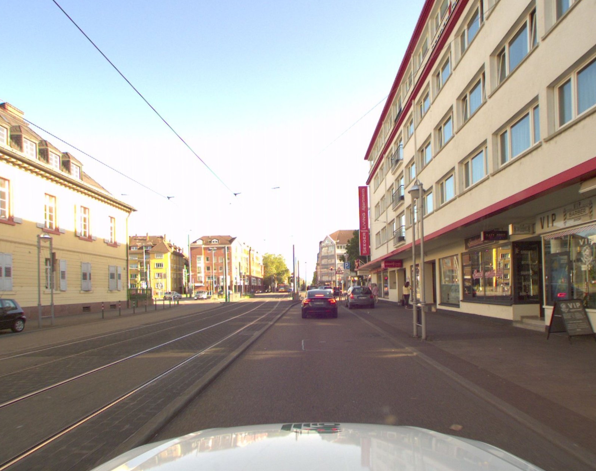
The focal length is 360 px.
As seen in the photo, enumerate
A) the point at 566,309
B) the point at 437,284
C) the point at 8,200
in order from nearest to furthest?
1. the point at 566,309
2. the point at 437,284
3. the point at 8,200

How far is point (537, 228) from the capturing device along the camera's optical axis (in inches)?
409

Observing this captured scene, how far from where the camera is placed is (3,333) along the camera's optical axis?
14.5 meters

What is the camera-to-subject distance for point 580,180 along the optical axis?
7149 millimetres

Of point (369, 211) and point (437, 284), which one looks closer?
point (437, 284)

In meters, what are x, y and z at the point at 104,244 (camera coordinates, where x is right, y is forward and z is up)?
(-15.32, 29.19, -0.83)

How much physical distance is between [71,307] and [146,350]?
19.8m

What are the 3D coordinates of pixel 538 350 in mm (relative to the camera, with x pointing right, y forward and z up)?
(5229, 7434, -2458)

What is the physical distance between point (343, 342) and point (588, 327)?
19.2 feet

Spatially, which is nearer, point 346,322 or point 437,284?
point 346,322

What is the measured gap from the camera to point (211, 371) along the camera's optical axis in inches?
241

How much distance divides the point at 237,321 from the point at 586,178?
1321 cm

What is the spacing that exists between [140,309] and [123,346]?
23814 millimetres

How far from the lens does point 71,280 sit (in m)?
24.8

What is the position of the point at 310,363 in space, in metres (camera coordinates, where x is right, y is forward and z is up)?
(0.26, 6.98, -2.55)

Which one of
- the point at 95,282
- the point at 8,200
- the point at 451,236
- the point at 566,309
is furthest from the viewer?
the point at 95,282

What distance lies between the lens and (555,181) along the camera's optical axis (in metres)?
7.38

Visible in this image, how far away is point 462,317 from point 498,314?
2703 mm

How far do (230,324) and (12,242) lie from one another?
1435cm

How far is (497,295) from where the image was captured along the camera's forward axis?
1284 centimetres

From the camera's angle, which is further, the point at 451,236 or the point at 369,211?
the point at 369,211

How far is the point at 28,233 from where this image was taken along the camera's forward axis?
21544 mm

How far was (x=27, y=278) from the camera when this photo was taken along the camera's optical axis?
21.1 meters
